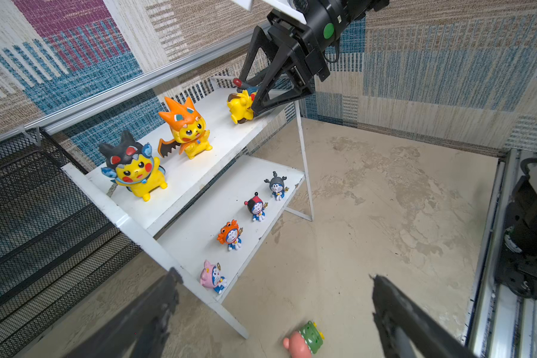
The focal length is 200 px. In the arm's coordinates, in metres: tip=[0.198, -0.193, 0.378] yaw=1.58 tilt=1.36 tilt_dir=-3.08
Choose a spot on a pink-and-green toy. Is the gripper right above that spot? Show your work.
Pink-and-green toy: at (305, 339)
Spot straight below the gripper: below the picture
Gap right in the picture ~ -0.025 m
Gap up in the picture ~ 0.055 m
Picture right, in the arm's axes = (cos(yaw), sin(yaw)) = (cos(1.58), sin(1.58)) = (-0.009, 1.000)
Picture up, in the arm's axes = (-sin(yaw), cos(yaw)) = (-1.000, -0.009)
Move = gap right * picture right + gap up * picture up = -0.025 * (-0.009, 1.000) + 0.055 * (-1.000, -0.009) = (-0.055, -0.025) m
Target = tip + move = (0.198, -0.193) + (-0.055, -0.025) = (0.143, -0.218) m
Length of the move = sqrt((-0.055)**2 + (-0.025)**2) = 0.060 m
Lined up (within 0.02 m)? 0.060 >= 0.02, so no
